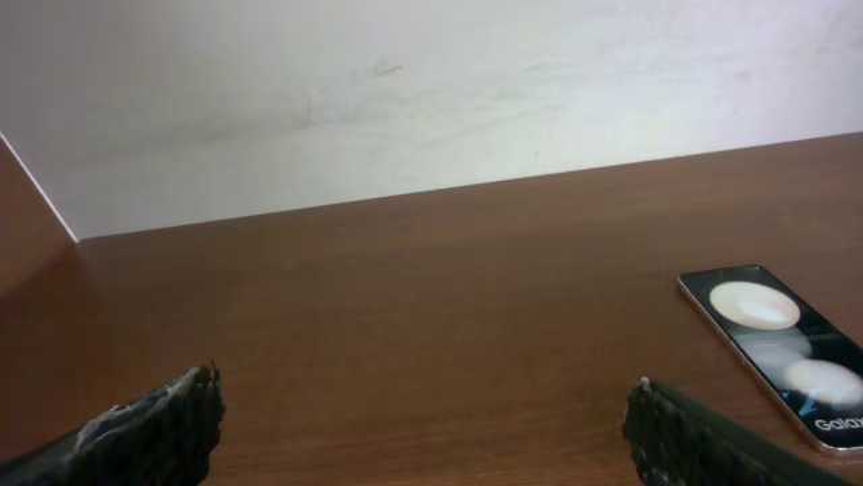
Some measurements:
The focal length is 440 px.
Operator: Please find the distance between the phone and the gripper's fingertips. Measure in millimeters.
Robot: 312
